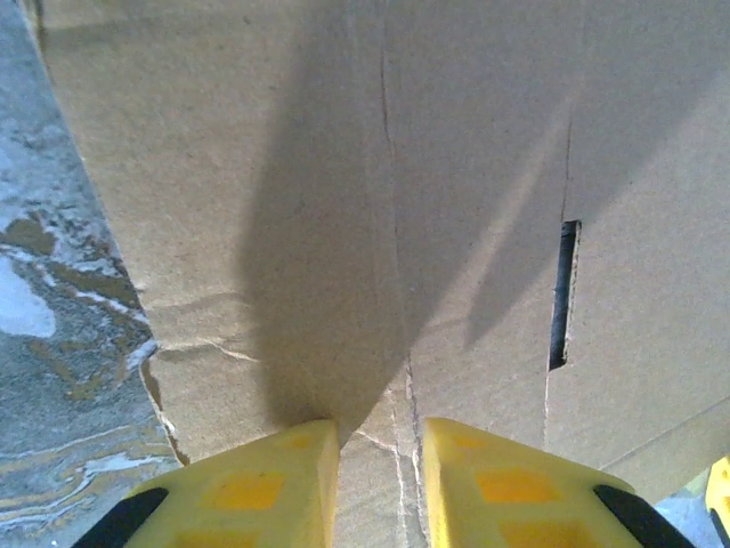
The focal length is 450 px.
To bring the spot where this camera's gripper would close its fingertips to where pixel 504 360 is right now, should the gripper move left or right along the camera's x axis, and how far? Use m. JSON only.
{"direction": "right", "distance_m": 0.032}

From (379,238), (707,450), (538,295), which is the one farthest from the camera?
(707,450)

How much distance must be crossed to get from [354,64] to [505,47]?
30 millimetres

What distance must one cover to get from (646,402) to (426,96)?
0.437 feet

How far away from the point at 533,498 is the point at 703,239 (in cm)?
11.2

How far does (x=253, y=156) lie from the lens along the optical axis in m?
0.068

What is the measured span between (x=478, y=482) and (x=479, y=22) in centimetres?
7.5

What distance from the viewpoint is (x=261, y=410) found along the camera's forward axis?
85 millimetres

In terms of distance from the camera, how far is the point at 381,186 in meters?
0.080

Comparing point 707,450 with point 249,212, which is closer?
point 249,212

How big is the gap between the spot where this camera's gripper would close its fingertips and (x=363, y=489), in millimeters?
19

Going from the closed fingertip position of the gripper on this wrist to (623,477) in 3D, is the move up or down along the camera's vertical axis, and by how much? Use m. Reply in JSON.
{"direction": "down", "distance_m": 0.040}

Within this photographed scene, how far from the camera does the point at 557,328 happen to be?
115mm

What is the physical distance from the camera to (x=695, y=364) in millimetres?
156

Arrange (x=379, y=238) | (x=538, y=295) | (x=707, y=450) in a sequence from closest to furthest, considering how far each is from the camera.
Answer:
(x=379, y=238) → (x=538, y=295) → (x=707, y=450)

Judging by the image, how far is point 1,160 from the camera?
55mm

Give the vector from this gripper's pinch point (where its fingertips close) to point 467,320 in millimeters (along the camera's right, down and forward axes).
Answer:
(20, -25, 7)

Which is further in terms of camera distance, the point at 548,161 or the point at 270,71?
the point at 548,161

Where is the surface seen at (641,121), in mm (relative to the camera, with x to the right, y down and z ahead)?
(63, -36, 103)

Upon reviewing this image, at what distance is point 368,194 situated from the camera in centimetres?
7.9

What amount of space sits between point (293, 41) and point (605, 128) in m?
0.072

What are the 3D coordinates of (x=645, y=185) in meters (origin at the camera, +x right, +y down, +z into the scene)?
(0.069, -0.022, 0.111)

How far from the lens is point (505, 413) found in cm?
11.8

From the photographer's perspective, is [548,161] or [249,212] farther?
[548,161]

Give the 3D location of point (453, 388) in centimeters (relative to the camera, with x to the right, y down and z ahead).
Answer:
(2.0, 2.7, 10.6)

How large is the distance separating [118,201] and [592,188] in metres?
0.097

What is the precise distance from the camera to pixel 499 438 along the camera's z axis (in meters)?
0.078
